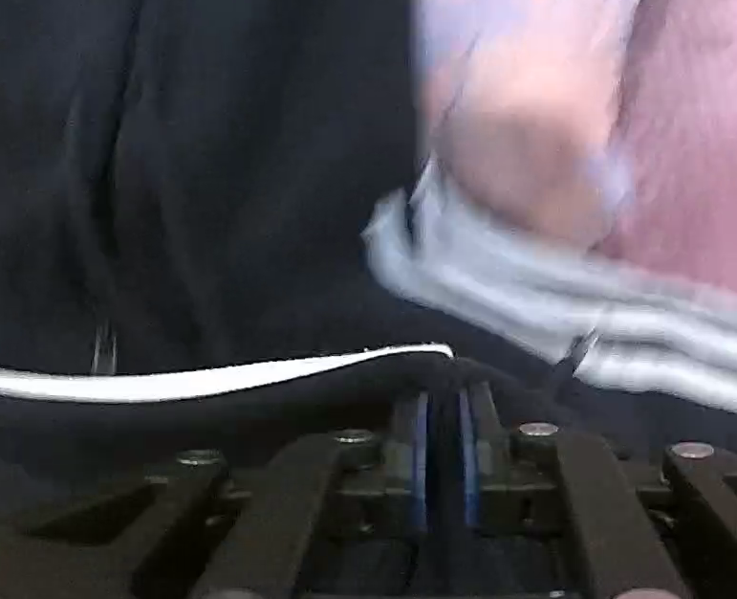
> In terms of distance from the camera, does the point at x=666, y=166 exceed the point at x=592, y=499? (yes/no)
yes
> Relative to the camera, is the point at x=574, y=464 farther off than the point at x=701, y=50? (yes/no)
no
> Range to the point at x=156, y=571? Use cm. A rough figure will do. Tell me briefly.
Estimated at 7 centimeters.
